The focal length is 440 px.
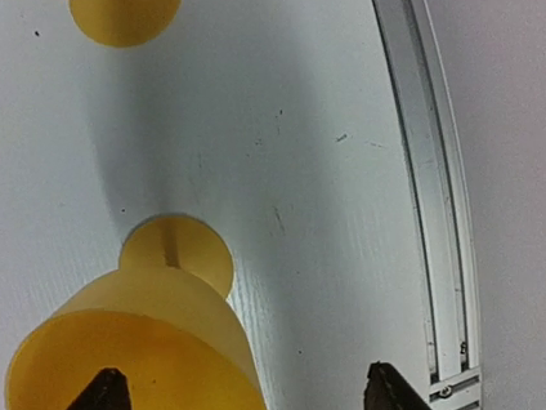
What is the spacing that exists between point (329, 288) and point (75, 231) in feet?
0.564

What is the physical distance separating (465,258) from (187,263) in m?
0.208

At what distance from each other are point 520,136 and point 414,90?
84 millimetres

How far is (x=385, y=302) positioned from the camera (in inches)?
11.97

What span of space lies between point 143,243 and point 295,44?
15.9cm

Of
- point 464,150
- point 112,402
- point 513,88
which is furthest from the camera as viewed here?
point 464,150

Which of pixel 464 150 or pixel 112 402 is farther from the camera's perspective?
pixel 464 150

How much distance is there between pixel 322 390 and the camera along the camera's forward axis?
0.309 meters

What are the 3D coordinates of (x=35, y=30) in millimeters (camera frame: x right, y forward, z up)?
(-154, 243, 111)

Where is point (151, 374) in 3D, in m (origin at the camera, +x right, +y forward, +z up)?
(-0.034, 0.117, -0.049)

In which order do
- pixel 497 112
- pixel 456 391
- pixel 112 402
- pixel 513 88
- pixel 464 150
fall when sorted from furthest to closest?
pixel 456 391 > pixel 464 150 > pixel 497 112 > pixel 513 88 > pixel 112 402

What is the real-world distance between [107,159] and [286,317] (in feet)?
0.516

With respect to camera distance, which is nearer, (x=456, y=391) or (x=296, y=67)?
(x=296, y=67)

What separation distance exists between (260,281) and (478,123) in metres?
0.181

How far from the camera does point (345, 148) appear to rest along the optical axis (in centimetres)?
28.3

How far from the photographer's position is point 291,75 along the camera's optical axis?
10.66 inches

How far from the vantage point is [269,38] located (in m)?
0.265

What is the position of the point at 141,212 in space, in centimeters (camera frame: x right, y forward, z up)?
(-8.3, 27.1, -0.5)

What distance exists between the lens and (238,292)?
288 mm

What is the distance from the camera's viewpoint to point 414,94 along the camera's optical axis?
11.49 inches

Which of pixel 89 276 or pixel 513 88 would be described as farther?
pixel 89 276

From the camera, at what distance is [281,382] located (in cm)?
30.3

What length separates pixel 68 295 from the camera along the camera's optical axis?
0.894 feet
